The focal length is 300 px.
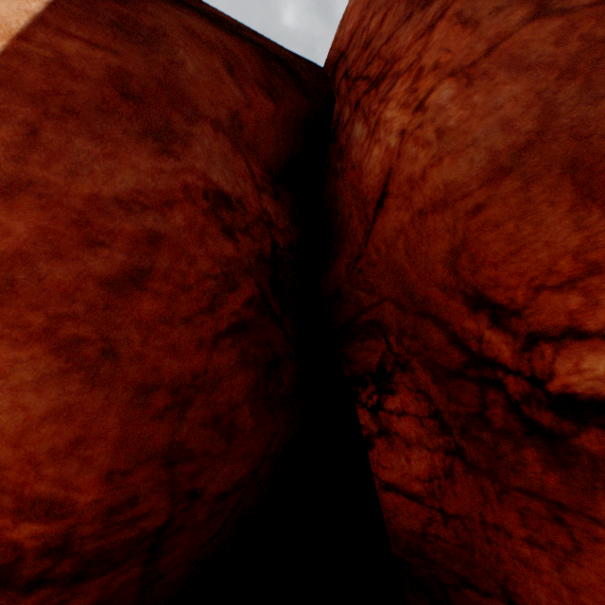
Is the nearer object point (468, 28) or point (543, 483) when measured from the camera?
point (543, 483)

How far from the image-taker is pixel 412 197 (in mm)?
3467

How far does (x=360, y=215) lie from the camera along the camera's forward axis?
15.5 ft

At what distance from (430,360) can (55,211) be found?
13.5ft

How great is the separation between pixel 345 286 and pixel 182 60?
3536 millimetres

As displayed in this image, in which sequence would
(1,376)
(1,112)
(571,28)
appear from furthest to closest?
(571,28) > (1,112) > (1,376)

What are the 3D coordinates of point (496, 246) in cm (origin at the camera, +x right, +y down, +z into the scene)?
(178, -52, 277)

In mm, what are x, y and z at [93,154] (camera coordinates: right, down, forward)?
(-1762, -1245, 2545)

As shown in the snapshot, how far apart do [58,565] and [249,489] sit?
2.20 m

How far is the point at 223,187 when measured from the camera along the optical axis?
10.2 ft

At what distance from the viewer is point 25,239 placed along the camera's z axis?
2305 millimetres

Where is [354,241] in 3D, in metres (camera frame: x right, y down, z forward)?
(0.84, -0.99, 4.93)

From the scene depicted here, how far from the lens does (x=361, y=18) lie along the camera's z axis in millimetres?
4746

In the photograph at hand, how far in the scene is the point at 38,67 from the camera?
2.53m

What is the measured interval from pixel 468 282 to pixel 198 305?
2.74 m

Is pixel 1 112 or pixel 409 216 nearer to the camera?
pixel 1 112

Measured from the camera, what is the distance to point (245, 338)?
11.4 feet

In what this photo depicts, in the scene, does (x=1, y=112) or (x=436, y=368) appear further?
(x=436, y=368)

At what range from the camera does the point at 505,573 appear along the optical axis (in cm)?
329

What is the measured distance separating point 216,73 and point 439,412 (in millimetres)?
4625

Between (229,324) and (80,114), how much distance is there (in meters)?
2.25

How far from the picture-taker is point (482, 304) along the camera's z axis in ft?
9.95

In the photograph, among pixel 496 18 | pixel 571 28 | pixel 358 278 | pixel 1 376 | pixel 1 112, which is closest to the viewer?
pixel 1 376
